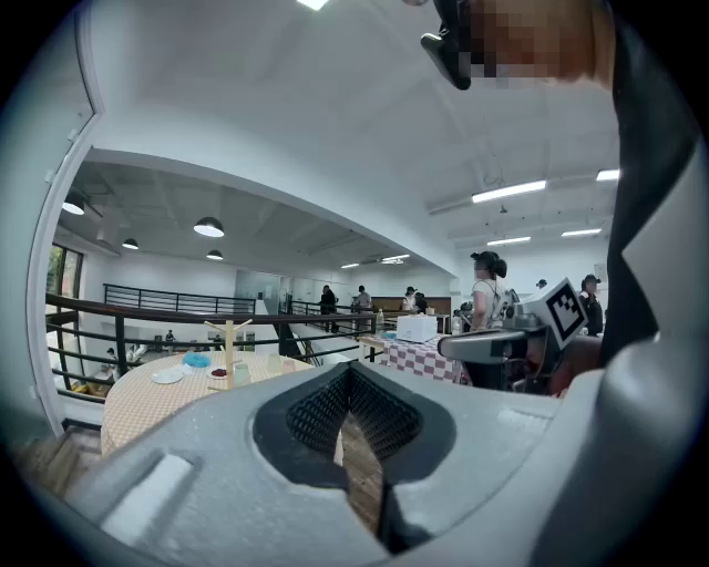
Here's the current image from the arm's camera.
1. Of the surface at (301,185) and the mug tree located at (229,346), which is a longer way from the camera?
In terms of distance to the camera, between the surface at (301,185) and the mug tree located at (229,346) the larger belongs to the surface at (301,185).
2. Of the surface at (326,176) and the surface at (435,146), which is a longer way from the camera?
In terms of distance to the camera, between the surface at (326,176) and the surface at (435,146) the larger belongs to the surface at (435,146).
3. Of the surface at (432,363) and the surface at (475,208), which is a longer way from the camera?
In terms of distance to the camera, between the surface at (432,363) and the surface at (475,208) the larger belongs to the surface at (475,208).
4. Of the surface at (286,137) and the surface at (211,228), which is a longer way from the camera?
In terms of distance to the camera, between the surface at (286,137) and the surface at (211,228) the larger belongs to the surface at (211,228).
